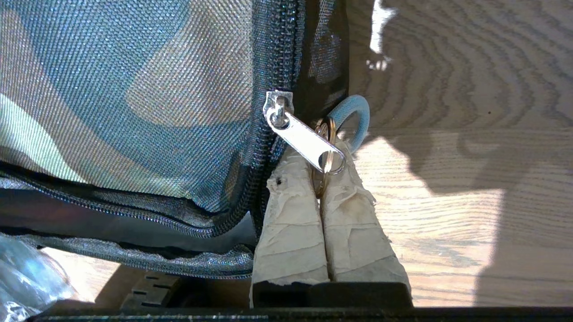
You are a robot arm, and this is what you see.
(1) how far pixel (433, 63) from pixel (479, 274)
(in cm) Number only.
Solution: 23.8
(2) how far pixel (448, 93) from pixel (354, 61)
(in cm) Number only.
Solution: 8.0
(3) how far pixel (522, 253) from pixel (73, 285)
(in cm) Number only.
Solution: 70.6
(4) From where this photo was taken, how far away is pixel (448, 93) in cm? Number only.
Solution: 23.3
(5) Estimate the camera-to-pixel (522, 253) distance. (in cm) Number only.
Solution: 28.6
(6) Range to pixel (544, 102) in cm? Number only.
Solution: 21.8
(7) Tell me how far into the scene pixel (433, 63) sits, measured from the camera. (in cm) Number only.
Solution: 22.5
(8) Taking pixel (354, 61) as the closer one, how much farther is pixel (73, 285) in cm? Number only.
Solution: 30.6
